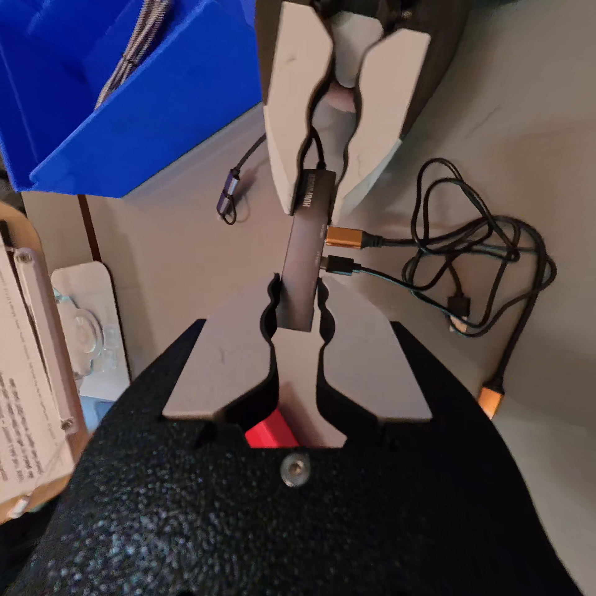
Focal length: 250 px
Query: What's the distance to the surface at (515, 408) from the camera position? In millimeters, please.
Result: 203mm.
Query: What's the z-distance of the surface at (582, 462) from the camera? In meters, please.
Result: 0.190m.
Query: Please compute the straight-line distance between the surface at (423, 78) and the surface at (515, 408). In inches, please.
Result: 9.5in.
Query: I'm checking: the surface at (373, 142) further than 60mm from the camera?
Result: Yes.
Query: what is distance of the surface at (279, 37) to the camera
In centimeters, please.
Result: 12.0cm.
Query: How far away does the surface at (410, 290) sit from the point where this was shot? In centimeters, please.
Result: 22.2cm.
